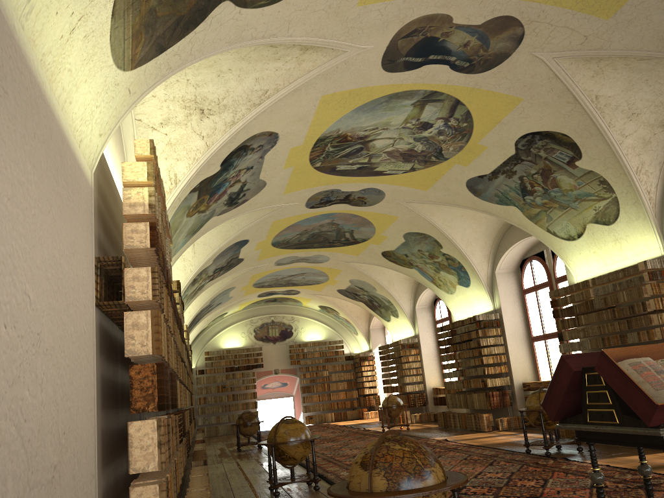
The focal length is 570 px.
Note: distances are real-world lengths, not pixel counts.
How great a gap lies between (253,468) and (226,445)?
393 inches

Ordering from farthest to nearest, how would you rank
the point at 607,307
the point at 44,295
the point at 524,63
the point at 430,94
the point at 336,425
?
1. the point at 336,425
2. the point at 607,307
3. the point at 430,94
4. the point at 524,63
5. the point at 44,295

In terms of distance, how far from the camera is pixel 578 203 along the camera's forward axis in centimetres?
1411

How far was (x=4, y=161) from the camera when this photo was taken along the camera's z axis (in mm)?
3016

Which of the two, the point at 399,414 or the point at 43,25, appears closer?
the point at 43,25

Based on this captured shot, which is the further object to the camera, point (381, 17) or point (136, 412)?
point (381, 17)

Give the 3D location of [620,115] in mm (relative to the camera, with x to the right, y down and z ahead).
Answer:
(5814, -2920, 11597)

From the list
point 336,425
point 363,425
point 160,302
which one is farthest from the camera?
point 336,425

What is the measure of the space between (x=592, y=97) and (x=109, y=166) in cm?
903

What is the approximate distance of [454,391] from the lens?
24421 millimetres

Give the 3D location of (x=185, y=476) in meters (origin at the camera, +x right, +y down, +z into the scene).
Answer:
(-3.97, 5.85, 15.60)

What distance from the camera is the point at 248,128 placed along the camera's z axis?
1036cm

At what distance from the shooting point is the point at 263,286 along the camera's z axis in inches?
1164

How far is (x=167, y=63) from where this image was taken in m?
6.39

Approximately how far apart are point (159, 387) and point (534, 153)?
10.7m

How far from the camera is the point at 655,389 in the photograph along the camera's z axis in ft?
17.5

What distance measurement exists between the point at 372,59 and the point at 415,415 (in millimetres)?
19360

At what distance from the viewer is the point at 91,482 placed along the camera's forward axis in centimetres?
485

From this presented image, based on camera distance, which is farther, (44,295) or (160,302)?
(160,302)

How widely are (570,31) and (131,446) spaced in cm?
916

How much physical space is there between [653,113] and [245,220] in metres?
10.7

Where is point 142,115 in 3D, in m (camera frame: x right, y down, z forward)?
(-3.05, -2.35, 9.29)

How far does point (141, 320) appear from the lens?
5927mm
